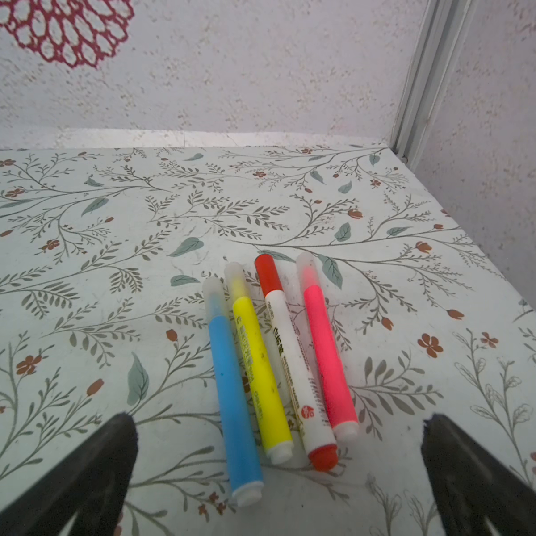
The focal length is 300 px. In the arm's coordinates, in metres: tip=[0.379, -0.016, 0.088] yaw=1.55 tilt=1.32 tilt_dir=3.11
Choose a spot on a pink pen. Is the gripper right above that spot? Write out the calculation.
Pink pen: at (336, 391)
Spot straight below the gripper: (274, 500)
Gap right in the picture ≈ 0.035 m
Gap up in the picture ≈ 0.044 m
Picture right, in the arm's axes = (cos(yaw), sin(yaw)) = (cos(1.55), sin(1.55)) = (0.021, 1.000)
Picture up, in the arm's axes = (-sin(yaw), cos(yaw)) = (-1.000, 0.021)
Move = gap right × picture right + gap up × picture up = 0.035 × (0.021, 1.000) + 0.044 × (-1.000, 0.021) = (-0.043, 0.036) m
Goal = tip + move = (0.379, -0.016) + (-0.043, 0.036) = (0.336, 0.020) m
Distance to move = √((-0.043)² + 0.036²) = 0.056 m
Lined up (within 0.02 m)? 0.056 ≥ 0.02, so no
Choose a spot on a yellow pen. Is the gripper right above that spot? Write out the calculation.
Yellow pen: at (277, 440)
Spot straight below the gripper: (274, 500)
Gap right in the picture ≈ 0.002 m
Gap up in the picture ≈ 0.020 m
Picture right, in the arm's axes = (cos(yaw), sin(yaw)) = (cos(1.55), sin(1.55)) = (0.021, 1.000)
Picture up, in the arm's axes = (-sin(yaw), cos(yaw)) = (-1.000, 0.021)
Move = gap right × picture right + gap up × picture up = 0.002 × (0.021, 1.000) + 0.020 × (-1.000, 0.021) = (-0.020, 0.002) m
Goal = tip + move = (0.379, -0.016) + (-0.020, 0.002) = (0.359, -0.014) m
Distance to move = √((-0.020)² + 0.002²) = 0.02010 m
Lined up (within 0.02 m)? 0.02010 ≥ 0.02, so no
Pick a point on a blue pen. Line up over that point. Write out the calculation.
Blue pen: at (241, 451)
Spot straight below the gripper: (274, 500)
Gap right in the picture ≈ -0.016 m
Gap up in the picture ≈ 0.016 m
Picture right, in the arm's axes = (cos(yaw), sin(yaw)) = (cos(1.55), sin(1.55)) = (0.021, 1.000)
Picture up, in the arm's axes = (-sin(yaw), cos(yaw)) = (-1.000, 0.021)
Move = gap right × picture right + gap up × picture up = -0.016 × (0.021, 1.000) + 0.016 × (-1.000, 0.021) = (-0.016, -0.016) m
Goal = tip + move = (0.379, -0.016) + (-0.016, -0.016) = (0.363, -0.032) m
Distance to move = √((-0.016)² + (-0.016)²) = 0.023 m
Already lined up (within 0.02 m)? 0.023 ≥ 0.02, so no
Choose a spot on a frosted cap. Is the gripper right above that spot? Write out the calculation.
Frosted cap: at (306, 272)
Spot straight below the gripper: (274, 500)
Gap right in the picture ≈ 0.024 m
Gap up in the picture ≈ 0.136 m
Picture right, in the arm's axes = (cos(yaw), sin(yaw)) = (cos(1.55), sin(1.55)) = (0.021, 1.000)
Picture up, in the arm's axes = (-sin(yaw), cos(yaw)) = (-1.000, 0.021)
Move = gap right × picture right + gap up × picture up = 0.024 × (0.021, 1.000) + 0.136 × (-1.000, 0.021) = (-0.135, 0.027) m
Goal = tip + move = (0.379, -0.016) + (-0.135, 0.027) = (0.244, 0.011) m
Distance to move = √((-0.135)² + 0.027²) = 0.138 m
Lined up (within 0.02 m)? 0.138 ≥ 0.02, so no
